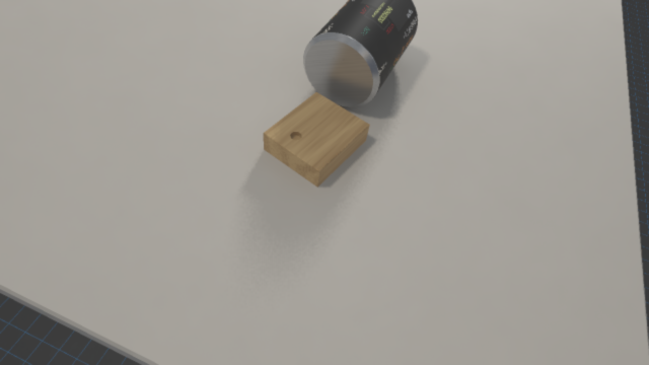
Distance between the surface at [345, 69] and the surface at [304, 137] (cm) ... 7.1
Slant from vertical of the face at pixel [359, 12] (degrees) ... 82
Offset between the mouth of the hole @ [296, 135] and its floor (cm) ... 0.4
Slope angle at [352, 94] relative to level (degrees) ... 90
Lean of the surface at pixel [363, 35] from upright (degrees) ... 72
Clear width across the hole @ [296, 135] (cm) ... 0.9
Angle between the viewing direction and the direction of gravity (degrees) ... 37
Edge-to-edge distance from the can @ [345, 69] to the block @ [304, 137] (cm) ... 1.2
